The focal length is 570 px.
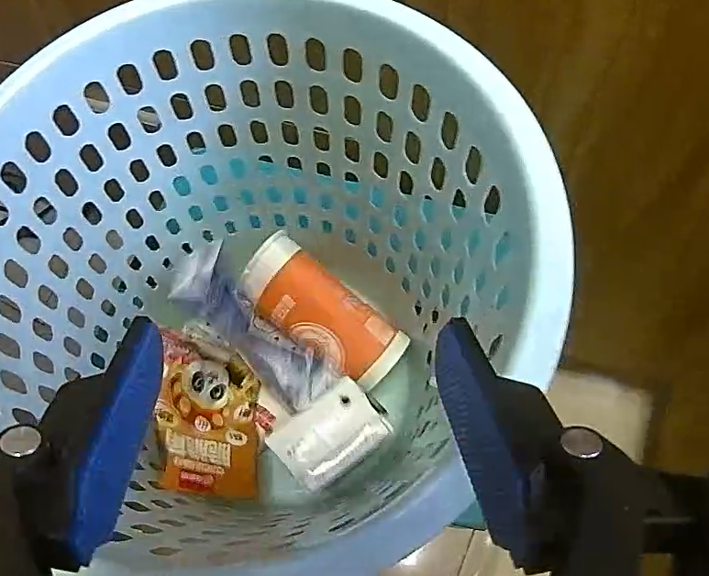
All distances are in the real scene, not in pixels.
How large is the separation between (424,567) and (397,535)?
687 mm

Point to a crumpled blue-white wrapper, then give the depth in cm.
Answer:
[255, 333], 36.2 cm

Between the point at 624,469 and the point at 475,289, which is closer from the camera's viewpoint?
the point at 624,469

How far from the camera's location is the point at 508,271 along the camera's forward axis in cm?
20.7

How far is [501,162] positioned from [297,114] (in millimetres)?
140

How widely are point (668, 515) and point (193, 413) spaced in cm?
30.0

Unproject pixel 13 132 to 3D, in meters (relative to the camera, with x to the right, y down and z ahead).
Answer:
(-0.167, -0.071, 0.233)

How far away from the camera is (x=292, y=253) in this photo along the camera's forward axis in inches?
14.54

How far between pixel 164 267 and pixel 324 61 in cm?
19.2

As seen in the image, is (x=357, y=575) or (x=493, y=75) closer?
(x=357, y=575)

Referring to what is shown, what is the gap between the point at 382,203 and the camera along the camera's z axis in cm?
33.7

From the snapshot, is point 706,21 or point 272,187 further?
point 272,187

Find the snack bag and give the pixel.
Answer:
[208, 439]

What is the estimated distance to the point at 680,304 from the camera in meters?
0.534

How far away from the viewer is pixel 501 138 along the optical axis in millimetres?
205

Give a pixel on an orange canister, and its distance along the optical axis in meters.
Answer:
[320, 320], 0.361 meters

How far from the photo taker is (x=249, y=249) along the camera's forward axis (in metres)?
0.414

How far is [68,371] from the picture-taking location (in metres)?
0.294

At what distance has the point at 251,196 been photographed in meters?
0.374

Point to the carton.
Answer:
[327, 435]

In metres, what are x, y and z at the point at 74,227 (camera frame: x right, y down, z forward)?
(-0.160, -0.031, 0.296)
